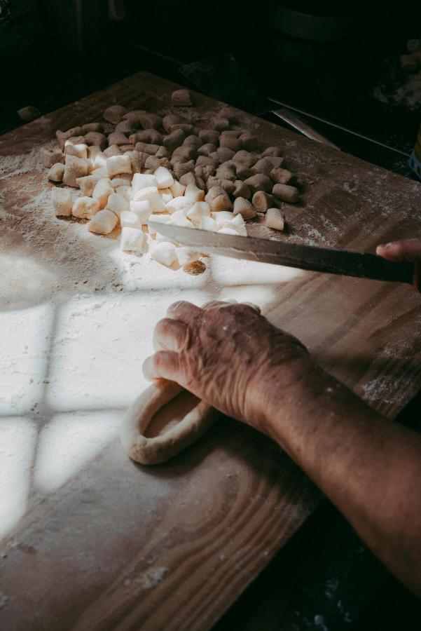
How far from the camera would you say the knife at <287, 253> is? I'd say 645mm.
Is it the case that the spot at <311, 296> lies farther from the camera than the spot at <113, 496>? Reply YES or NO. YES
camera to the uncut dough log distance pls 568mm.
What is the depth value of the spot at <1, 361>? The depth is 623mm.
